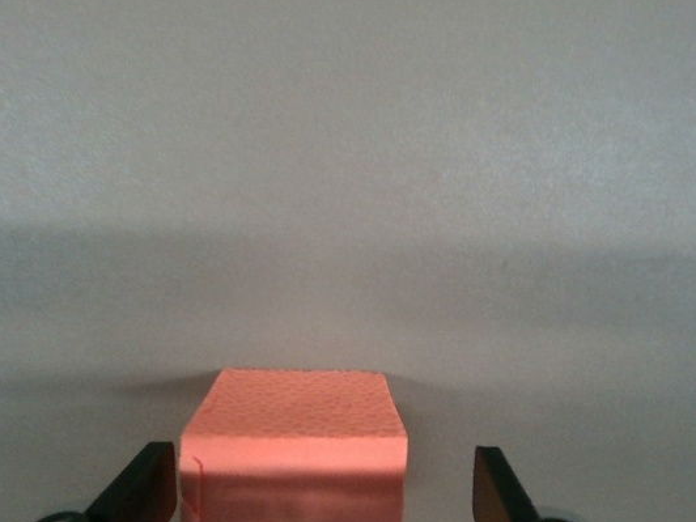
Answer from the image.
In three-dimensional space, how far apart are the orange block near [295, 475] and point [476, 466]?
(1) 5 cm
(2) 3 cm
1

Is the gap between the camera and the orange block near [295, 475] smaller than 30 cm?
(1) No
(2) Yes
2

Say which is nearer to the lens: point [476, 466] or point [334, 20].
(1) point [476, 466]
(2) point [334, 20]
1

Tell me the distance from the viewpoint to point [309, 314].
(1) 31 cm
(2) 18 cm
2

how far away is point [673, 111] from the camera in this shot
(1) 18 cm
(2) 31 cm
1

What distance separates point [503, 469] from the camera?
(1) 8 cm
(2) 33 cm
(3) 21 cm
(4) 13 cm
4

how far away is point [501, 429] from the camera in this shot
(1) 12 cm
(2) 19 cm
2

